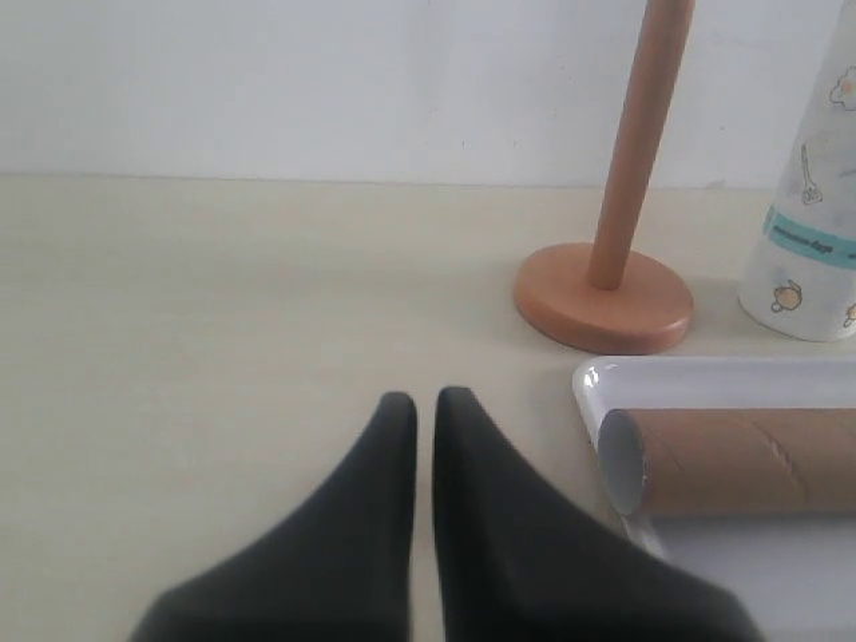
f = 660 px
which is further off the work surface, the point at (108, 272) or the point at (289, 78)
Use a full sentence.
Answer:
Of the point at (108, 272) and the point at (289, 78), the point at (289, 78) is higher.
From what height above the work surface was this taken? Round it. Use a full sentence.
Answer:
The camera is 27 cm above the work surface.
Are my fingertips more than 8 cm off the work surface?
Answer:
Yes
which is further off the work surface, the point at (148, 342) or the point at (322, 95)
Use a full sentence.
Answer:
Of the point at (148, 342) and the point at (322, 95), the point at (322, 95) is higher.
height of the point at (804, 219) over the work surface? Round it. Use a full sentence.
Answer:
The point at (804, 219) is 8 cm above the work surface.
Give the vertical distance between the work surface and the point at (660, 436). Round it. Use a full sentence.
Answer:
Relative to the work surface, the height of the point at (660, 436) is 6 cm.
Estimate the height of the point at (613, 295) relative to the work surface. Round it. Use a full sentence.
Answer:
Measured up from the work surface, the point at (613, 295) is at 2 cm.
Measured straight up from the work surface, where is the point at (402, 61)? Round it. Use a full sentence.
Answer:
Relative to the work surface, the height of the point at (402, 61) is 12 cm.
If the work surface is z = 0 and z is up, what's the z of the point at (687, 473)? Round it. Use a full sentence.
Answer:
Measured up from the work surface, the point at (687, 473) is at 5 cm.
